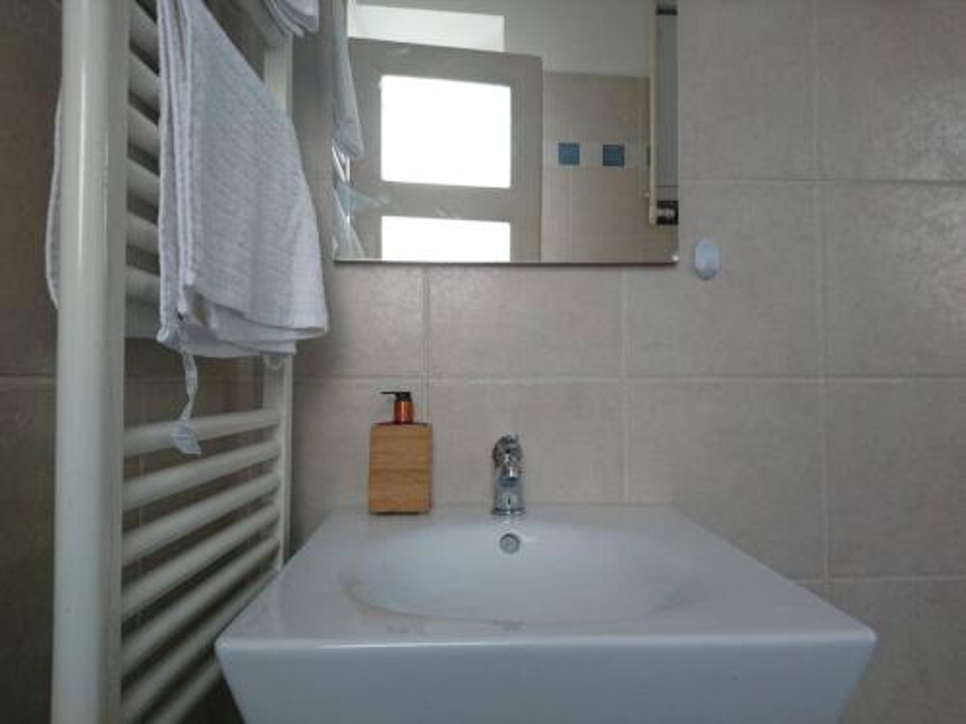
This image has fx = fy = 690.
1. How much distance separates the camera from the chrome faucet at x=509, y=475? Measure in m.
1.049
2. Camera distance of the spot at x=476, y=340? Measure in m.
1.126
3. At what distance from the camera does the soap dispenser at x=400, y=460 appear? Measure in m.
1.033
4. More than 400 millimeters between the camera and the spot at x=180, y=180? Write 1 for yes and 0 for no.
1
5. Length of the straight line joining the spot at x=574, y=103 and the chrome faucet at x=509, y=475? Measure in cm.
61.9
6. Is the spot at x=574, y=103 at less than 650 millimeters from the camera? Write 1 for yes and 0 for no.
0
